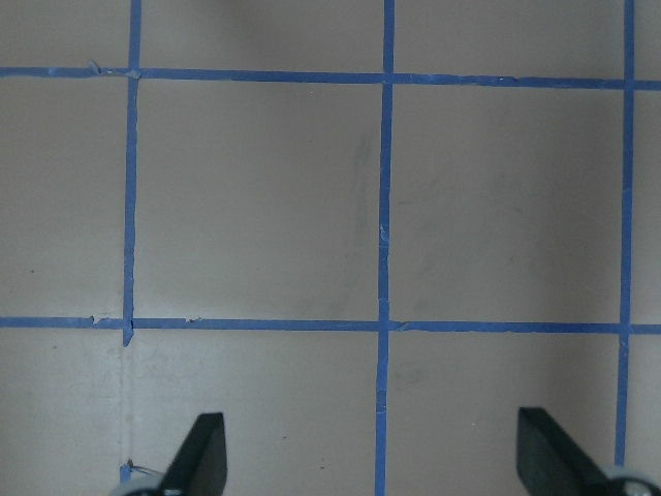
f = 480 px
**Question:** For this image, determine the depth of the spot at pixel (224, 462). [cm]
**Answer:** 14.6

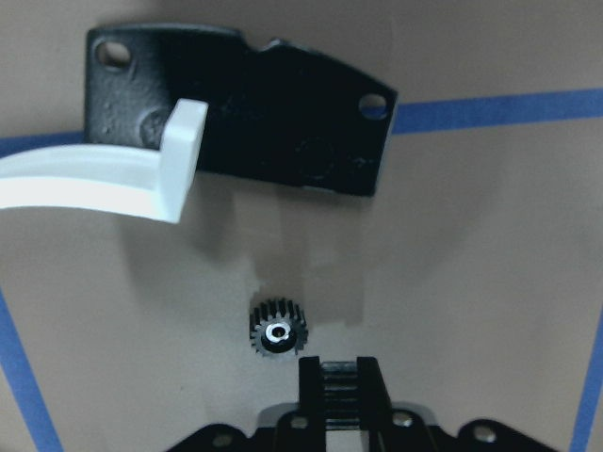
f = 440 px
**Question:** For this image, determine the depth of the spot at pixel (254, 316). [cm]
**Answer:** 16.4

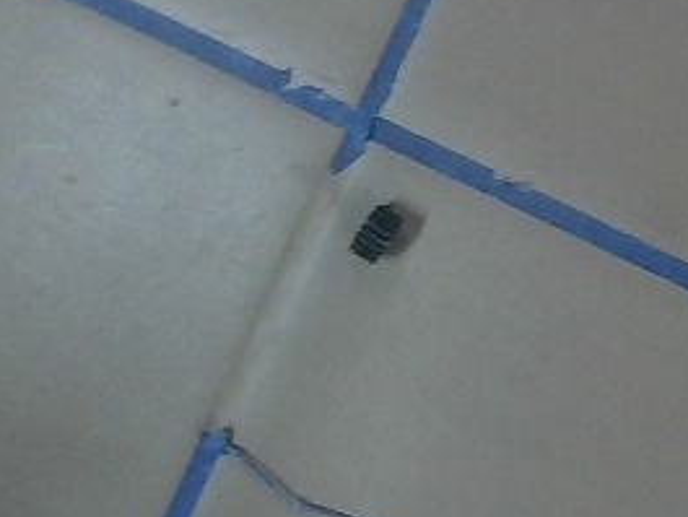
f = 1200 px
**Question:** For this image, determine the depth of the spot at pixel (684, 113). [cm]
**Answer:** 44.5

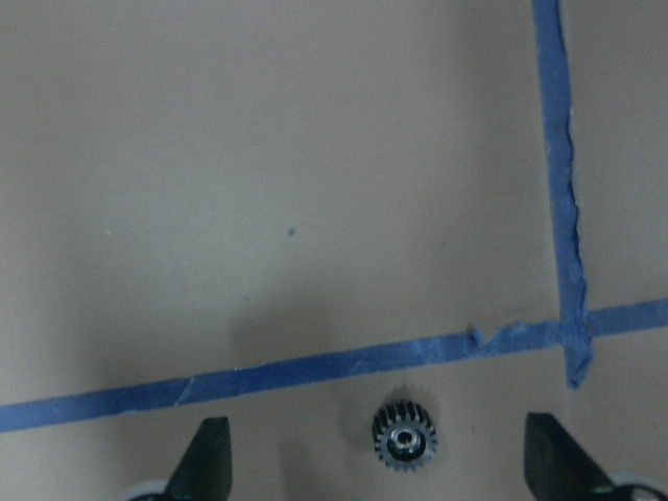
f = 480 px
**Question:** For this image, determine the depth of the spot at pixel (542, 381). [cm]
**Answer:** 16.5

